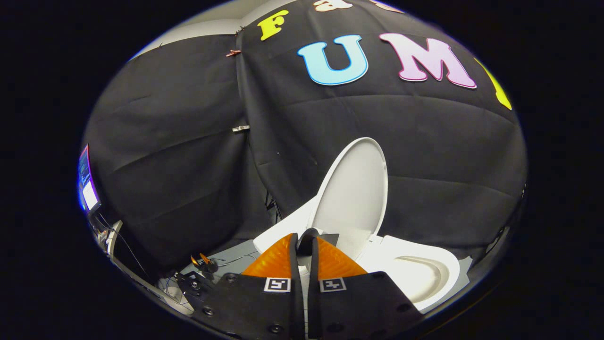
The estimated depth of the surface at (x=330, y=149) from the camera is 77.6 centimeters.
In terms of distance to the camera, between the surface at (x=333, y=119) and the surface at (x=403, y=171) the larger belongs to the surface at (x=333, y=119).
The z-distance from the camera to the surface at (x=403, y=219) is 64.2 centimeters.
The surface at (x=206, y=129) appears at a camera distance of 75.1 centimeters.
